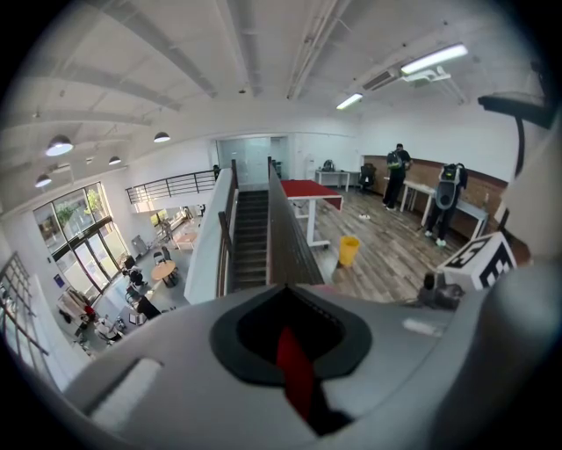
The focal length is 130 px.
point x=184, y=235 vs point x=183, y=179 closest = point x=183, y=179
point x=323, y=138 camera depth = 4.02 m
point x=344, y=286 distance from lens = 1.01 m
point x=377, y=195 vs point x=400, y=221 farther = point x=377, y=195
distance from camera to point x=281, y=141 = 5.28 m
